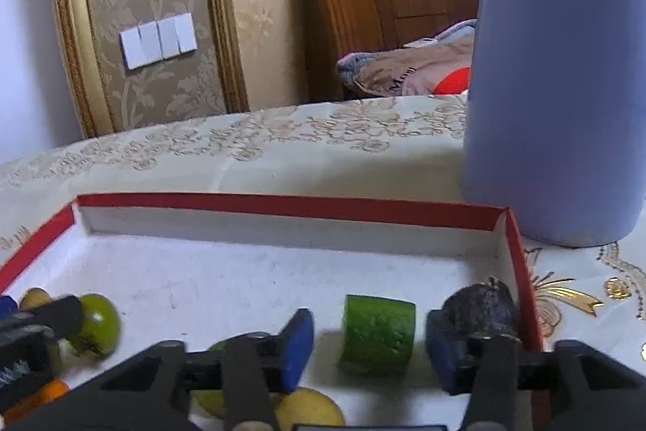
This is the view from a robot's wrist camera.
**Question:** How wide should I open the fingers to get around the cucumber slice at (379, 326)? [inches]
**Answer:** 1.0 inches

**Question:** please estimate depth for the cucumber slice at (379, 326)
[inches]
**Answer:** 5.7 inches

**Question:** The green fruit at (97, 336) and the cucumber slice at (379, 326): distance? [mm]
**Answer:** 144 millimeters

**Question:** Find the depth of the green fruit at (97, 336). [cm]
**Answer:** 16.1 centimeters

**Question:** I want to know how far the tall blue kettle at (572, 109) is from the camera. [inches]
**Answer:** 7.9 inches

